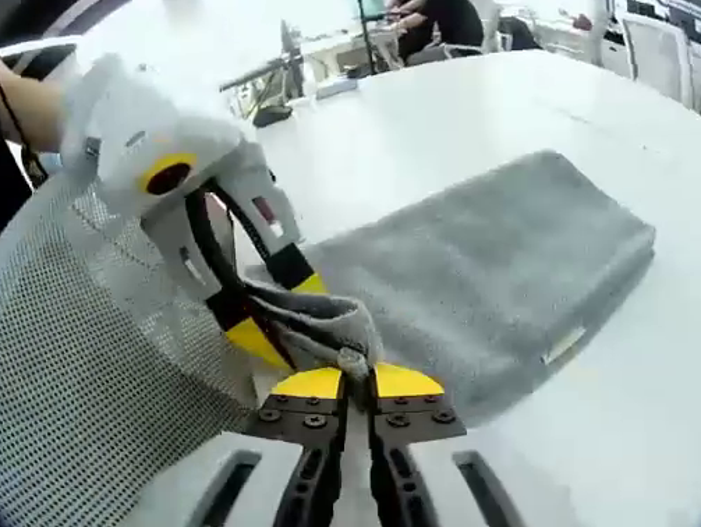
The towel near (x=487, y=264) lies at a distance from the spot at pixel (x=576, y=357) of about 10.4 cm.
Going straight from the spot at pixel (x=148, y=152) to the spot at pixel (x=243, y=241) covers 23.7 cm.
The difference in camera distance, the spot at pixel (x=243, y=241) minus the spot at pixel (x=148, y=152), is 23.2 cm.
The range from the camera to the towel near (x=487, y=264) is 21.6 cm.
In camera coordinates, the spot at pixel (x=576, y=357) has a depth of 14.5 cm.
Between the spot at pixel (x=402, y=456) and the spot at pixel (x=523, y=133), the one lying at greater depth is the spot at pixel (x=523, y=133).
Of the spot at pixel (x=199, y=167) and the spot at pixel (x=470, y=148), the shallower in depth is the spot at pixel (x=199, y=167).
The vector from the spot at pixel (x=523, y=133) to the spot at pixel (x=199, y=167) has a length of 41.7 cm.
